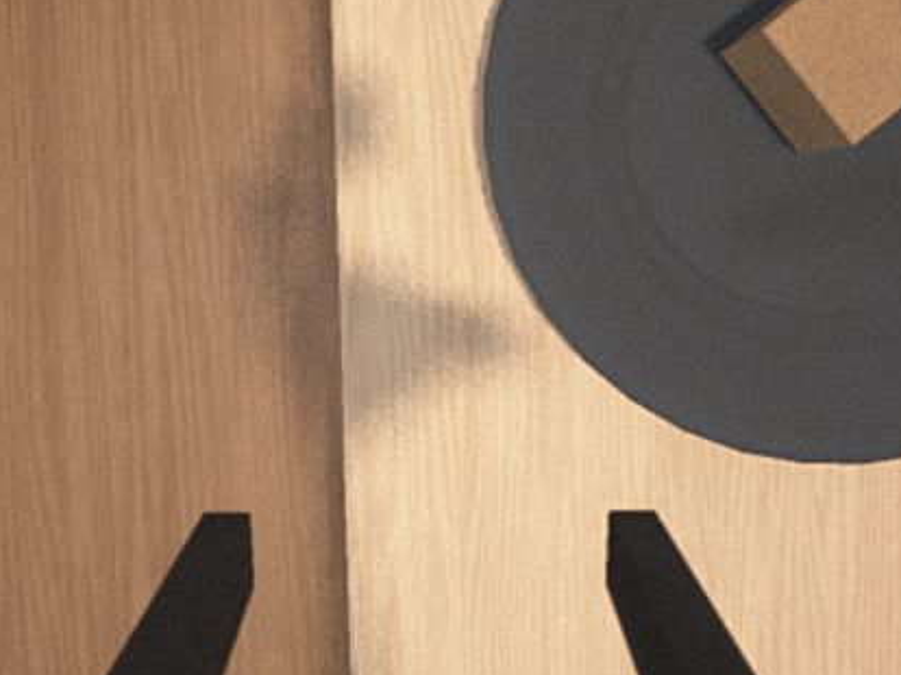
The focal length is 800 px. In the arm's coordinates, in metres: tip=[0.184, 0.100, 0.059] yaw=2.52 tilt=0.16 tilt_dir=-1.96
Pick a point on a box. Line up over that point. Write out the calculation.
Box: at (891, 14)
Going straight down, the gripper lands at: (446, 345)
Gap right in the image ≈ 0.123 m
Gap up in the image ≈ 0.099 m
Image right, in the arm's axes = (cos(yaw), sin(yaw)) = (cos(2.52), sin(2.52)) = (-0.813, 0.582)
Image up, in the arm's axes = (-sin(yaw), cos(yaw)) = (-0.582, -0.813)
Move = gap right × image right + gap up × image up = 0.123 × (-0.813, 0.582) + 0.099 × (-0.582, -0.813) = (-0.158, -0.009) m
Goal = tip + move = (0.184, 0.100) + (-0.158, -0.009) = (0.026, 0.091) m
Length of the move = √((-0.158)² + (-0.009)²) = 0.158 m
Lined up to begin with (within 0.02 m)? 0.158 ≥ 0.02, so no
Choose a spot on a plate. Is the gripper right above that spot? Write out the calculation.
Plate: at (695, 173)
Going straight down, the gripper lands at: (446, 345)
Gap right in the image ≈ 0.082 m
Gap up in the image ≈ 0.057 m
Image right, in the arm's axes = (cos(yaw), sin(yaw)) = (cos(2.52), sin(2.52)) = (-0.813, 0.582)
Image up, in the arm's axes = (-sin(yaw), cos(yaw)) = (-0.582, -0.813)
Move = gap right × image right + gap up × image up = 0.082 × (-0.813, 0.582) + 0.057 × (-0.582, -0.813) = (-0.100, 0.001) m
Goal = tip + move = (0.184, 0.100) + (-0.100, 0.001) = (0.084, 0.101) m
Length of the move = √((-0.100)² + 0.001²) = 0.100 m
Lined up (within 0.02 m)? 0.100 ≥ 0.02, so no
